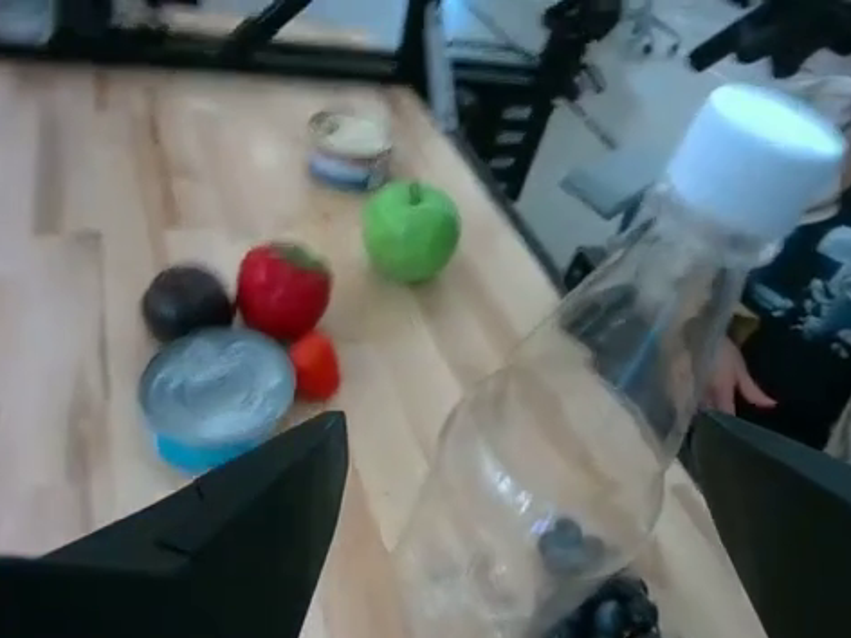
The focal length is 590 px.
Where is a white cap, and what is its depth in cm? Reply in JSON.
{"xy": [758, 161], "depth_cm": 12.4}
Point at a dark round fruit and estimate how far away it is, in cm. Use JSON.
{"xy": [188, 305], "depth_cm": 35.8}
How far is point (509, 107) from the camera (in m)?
0.856
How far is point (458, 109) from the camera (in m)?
0.827
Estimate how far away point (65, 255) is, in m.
0.421
